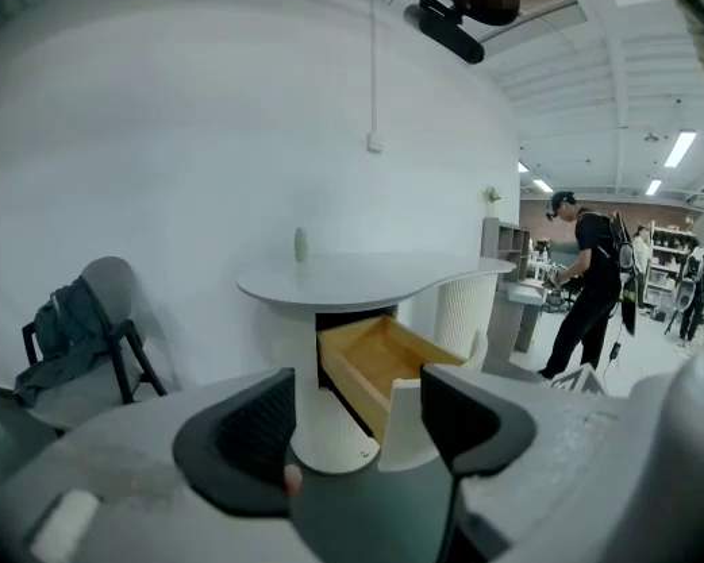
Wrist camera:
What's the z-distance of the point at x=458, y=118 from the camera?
About 1.111 m

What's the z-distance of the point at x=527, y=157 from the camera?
About 2.760 m

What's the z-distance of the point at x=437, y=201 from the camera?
About 1.169 m

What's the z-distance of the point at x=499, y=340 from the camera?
About 1.409 m

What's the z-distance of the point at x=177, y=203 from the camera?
About 0.598 m

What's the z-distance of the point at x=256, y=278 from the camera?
About 0.472 m

